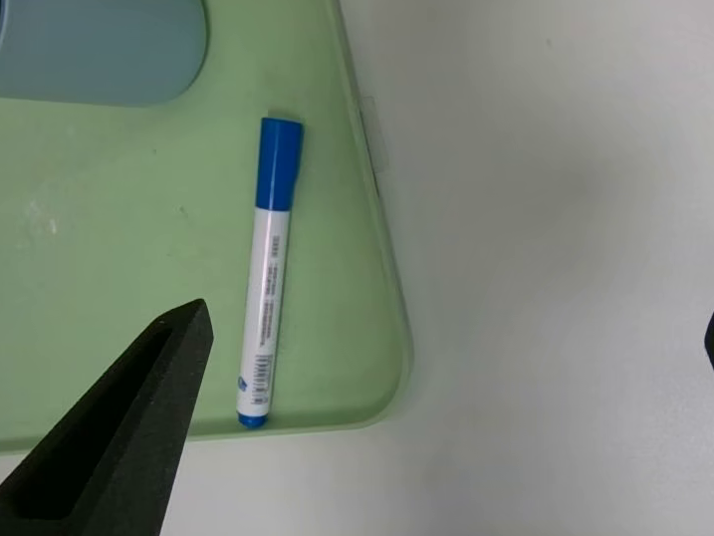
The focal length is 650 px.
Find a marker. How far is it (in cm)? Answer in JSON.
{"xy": [282, 131], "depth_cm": 27.1}
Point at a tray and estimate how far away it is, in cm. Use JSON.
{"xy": [43, 217], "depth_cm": 35.6}
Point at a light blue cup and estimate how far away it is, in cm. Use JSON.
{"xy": [65, 46], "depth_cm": 21.9}
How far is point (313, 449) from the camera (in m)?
0.325
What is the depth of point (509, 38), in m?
0.244
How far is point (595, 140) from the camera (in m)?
0.241
